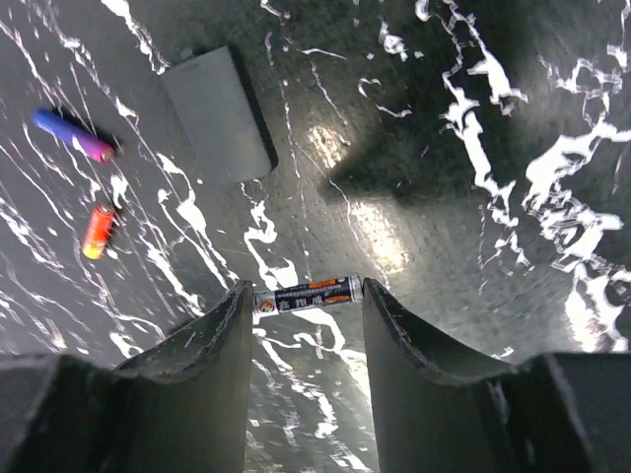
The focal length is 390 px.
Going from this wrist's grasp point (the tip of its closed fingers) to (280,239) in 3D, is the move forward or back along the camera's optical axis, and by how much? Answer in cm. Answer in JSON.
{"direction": "forward", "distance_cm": 5.2}

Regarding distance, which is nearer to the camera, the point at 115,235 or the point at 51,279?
the point at 115,235

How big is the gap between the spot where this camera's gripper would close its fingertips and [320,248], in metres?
0.049

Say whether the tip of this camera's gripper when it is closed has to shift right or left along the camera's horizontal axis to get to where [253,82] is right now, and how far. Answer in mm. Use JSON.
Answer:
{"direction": "left", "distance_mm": 26}

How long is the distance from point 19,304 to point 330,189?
12.24 inches

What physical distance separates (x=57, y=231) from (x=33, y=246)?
3.8 centimetres

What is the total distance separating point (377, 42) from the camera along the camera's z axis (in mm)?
141

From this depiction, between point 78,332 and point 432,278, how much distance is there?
29.4 cm

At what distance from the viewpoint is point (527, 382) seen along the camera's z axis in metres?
0.033

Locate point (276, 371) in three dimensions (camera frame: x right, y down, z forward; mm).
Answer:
(-7, 22, 65)

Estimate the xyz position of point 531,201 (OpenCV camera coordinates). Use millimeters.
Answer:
(84, -15, 152)

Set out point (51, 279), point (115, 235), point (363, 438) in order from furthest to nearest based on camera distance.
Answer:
1. point (51, 279)
2. point (115, 235)
3. point (363, 438)

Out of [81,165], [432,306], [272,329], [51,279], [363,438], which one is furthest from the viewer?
[51,279]

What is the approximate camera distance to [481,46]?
0.131 m

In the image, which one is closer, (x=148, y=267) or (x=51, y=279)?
(x=148, y=267)

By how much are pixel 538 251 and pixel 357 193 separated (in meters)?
0.080

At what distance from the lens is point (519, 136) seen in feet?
0.464

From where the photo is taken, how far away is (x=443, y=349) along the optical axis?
0.261ft

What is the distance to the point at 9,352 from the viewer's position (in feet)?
1.249

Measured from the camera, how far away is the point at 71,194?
0.236 meters

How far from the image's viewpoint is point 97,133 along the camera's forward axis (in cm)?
20.5

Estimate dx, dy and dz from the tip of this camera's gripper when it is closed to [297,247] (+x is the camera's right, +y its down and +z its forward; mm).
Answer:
(-10, -16, 51)

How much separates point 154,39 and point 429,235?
0.489 ft

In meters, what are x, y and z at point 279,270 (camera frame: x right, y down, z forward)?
(-0.022, 0.016, 0.212)

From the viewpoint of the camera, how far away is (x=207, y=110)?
0.171 m

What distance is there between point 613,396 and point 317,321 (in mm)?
195

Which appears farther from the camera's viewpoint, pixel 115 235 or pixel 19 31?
pixel 115 235
